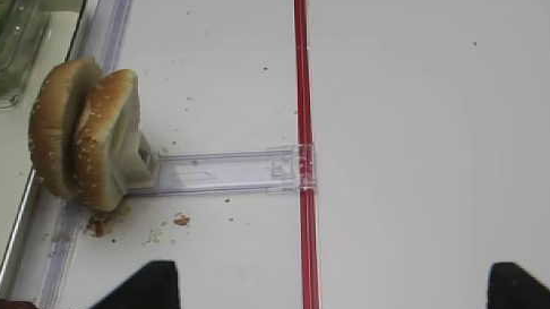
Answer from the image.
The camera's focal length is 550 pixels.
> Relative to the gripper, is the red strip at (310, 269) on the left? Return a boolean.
True
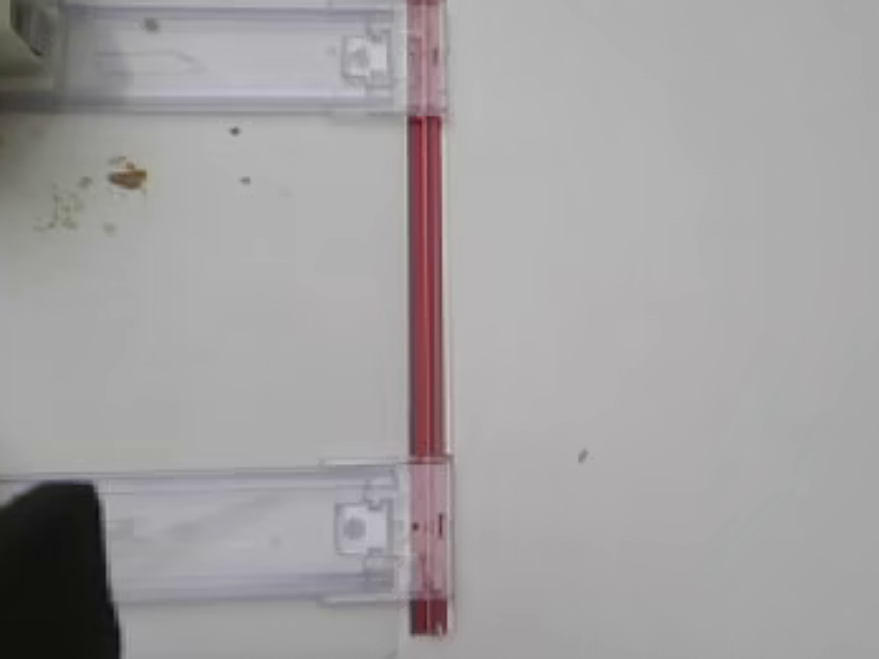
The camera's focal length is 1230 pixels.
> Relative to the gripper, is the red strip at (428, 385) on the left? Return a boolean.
True
